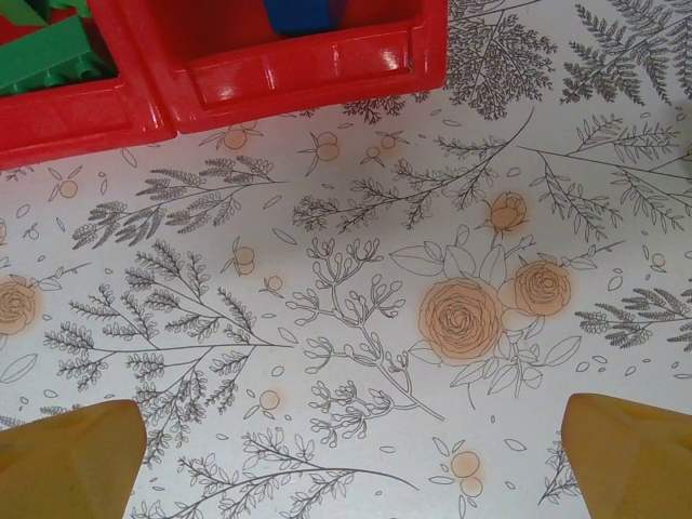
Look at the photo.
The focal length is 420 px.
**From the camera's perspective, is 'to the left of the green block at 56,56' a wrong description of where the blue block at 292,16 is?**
Yes.

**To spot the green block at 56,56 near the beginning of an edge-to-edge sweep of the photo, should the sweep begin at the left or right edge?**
Left.

